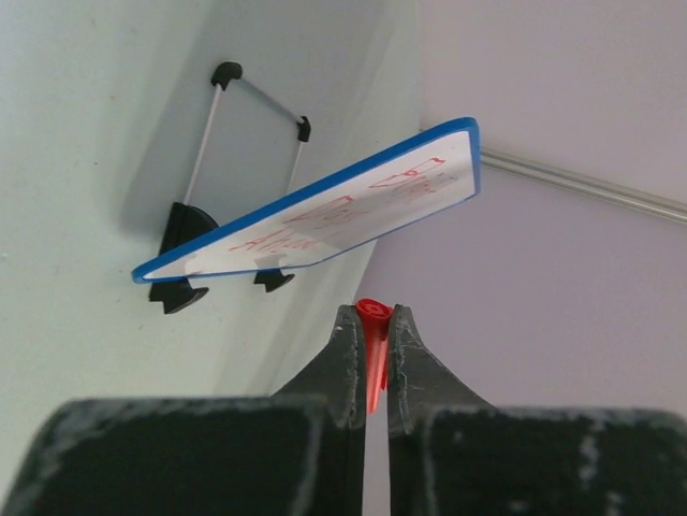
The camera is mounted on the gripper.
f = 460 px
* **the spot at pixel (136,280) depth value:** 269 mm
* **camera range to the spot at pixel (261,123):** 383 mm
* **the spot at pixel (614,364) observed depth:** 788 mm
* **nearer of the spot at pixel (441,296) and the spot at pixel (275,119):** the spot at pixel (275,119)
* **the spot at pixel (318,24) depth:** 418 mm
